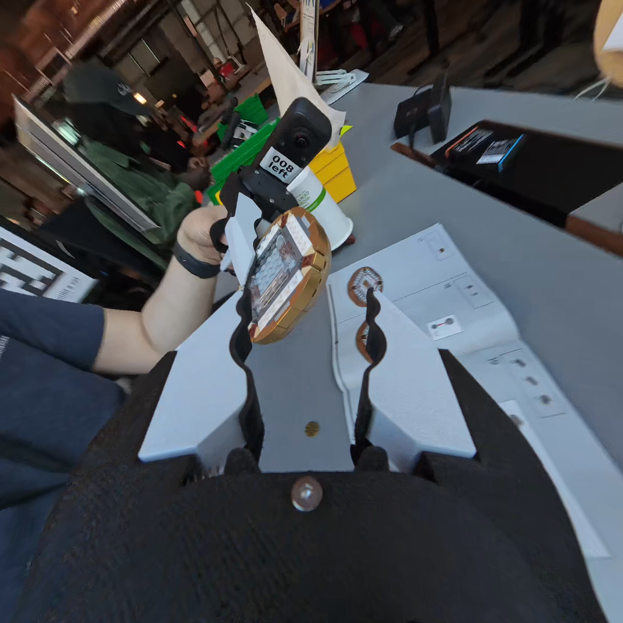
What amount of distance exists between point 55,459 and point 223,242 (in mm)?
307

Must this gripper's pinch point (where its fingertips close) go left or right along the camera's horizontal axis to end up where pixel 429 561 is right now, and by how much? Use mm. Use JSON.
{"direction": "right", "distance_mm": 21}

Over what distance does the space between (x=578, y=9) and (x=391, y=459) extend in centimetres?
313.5

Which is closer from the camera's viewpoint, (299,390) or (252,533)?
(252,533)

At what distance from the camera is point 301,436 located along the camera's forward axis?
29.0 cm

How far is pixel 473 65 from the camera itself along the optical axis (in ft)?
6.521

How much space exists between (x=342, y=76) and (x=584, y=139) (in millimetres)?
921

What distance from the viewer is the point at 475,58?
2.036 m

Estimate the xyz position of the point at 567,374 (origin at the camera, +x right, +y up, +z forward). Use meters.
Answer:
(0.198, -0.049, 0.202)

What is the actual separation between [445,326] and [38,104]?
608.0 cm

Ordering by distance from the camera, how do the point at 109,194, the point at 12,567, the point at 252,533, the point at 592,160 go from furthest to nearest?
the point at 109,194
the point at 592,160
the point at 12,567
the point at 252,533

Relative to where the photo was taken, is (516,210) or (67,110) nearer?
(516,210)

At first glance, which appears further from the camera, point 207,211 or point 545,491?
point 207,211

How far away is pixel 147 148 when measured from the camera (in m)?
1.195

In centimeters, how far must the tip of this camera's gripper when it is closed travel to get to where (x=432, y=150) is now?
46.0

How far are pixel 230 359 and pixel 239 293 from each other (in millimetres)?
45

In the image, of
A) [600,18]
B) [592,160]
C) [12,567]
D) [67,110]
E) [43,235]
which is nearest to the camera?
[600,18]

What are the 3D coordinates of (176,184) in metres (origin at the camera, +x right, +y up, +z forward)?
(-0.662, 0.624, 1.280)

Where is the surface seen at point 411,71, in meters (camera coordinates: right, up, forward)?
(0.954, 2.279, 2.483)

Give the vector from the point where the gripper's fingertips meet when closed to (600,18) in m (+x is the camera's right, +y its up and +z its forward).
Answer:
(0.197, 0.186, 0.024)

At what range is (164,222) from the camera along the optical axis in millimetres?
1040

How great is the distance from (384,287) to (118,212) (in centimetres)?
77.9

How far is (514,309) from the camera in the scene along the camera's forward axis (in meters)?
0.248

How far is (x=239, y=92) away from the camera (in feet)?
6.006

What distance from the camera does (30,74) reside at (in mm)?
4409

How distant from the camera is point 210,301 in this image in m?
0.413

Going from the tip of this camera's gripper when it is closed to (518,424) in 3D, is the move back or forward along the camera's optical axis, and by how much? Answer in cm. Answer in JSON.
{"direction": "forward", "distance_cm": 4.7}
